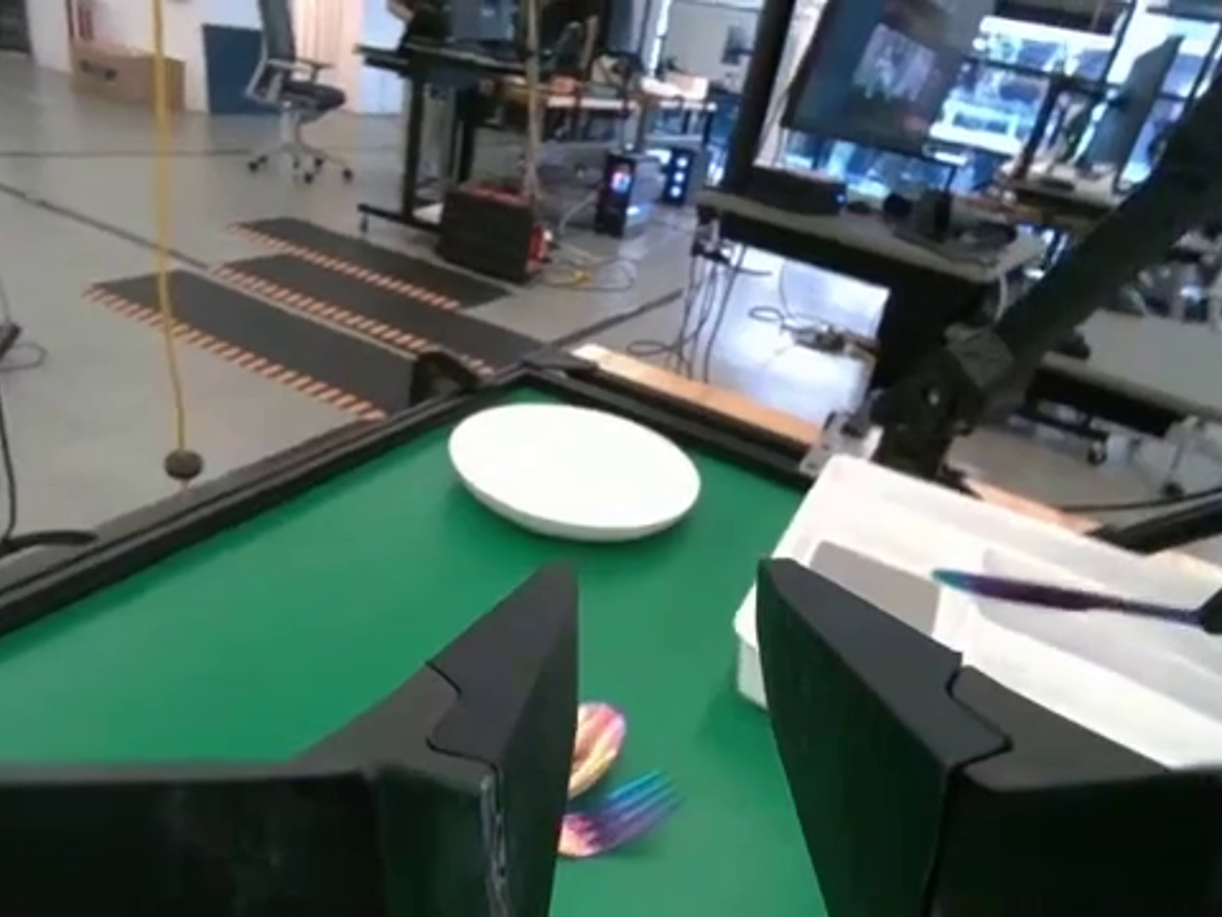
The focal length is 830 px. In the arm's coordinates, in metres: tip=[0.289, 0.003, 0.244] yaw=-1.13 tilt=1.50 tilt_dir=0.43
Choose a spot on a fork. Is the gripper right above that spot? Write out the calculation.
Fork: pixel (607, 824)
Going straight down, the gripper lands: below the image
Offset right in the image ≈ 0.043 m
Offset up in the image ≈ 0.191 m
Image right, in the arm's axes = (cos(yaw), sin(yaw)) = (cos(-1.13), sin(-1.13)) = (0.427, -0.904)
Image up, in the arm's axes = (-sin(yaw), cos(yaw)) = (0.904, 0.427)
Move = offset right · image right + offset up · image up = 0.043 · (0.427, -0.904) + 0.191 · (0.904, 0.427) = (0.191, 0.043) m
New position = tip + move = (0.289, 0.003) + (0.191, 0.043) = (0.480, 0.046) m
Distance to move = √(0.191² + 0.043²) = 0.196 m
Lined up (within 0.02 m)? 0.196 ≥ 0.02, so no
